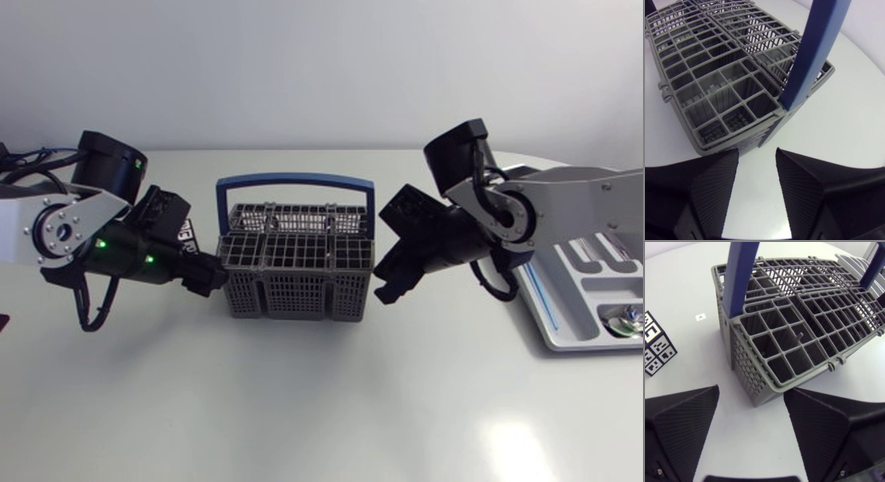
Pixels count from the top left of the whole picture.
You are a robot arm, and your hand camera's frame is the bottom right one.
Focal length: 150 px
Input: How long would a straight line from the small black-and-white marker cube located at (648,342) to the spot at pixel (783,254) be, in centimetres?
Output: 46.7 centimetres
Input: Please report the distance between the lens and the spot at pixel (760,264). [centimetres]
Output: 15.2 centimetres
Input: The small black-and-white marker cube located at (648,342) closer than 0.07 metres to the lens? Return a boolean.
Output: false
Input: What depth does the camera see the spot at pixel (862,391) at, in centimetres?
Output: 24.7 centimetres
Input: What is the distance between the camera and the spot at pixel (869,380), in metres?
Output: 0.261 metres
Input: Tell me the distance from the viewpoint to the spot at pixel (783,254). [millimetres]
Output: 402 millimetres
